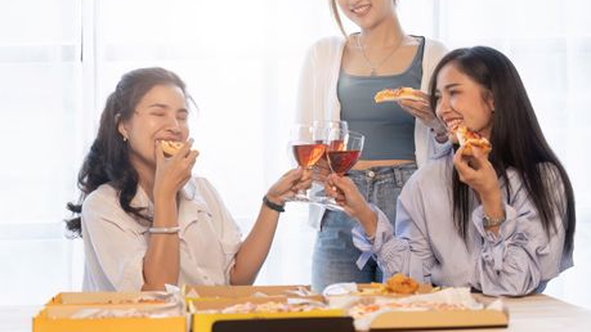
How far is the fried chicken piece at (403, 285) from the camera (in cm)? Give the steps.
Edges: (385, 281), (419, 288)
Actual size ≈ 7.0 cm
Size in the image = √((419 - 385)² + (288 - 281)²) = 35 px
Focal length ≈ 1480 px
Depth = focal length × actual size / size in the image = 1480 × 7.0 / 35 = 296.0 cm
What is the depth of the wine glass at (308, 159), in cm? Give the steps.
Edges: (308, 123), (308, 201)
Actual size ≈ 19.0 cm
Size in the image = 201 - 123 = 78 px
Depth = focal length × actual size / size in the image = 1480 × 19.0 / 78 = 360.5 cm
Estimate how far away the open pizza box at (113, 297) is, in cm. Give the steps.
Edges: (50, 299), (180, 297)
Actual size ≈ 26.2 cm
Size in the image = √((180 - 50)² + (299 - 297)²) = 130 px
Depth = focal length × actual size / size in the image = 1480 × 26.2 / 130 = 298.3 cm
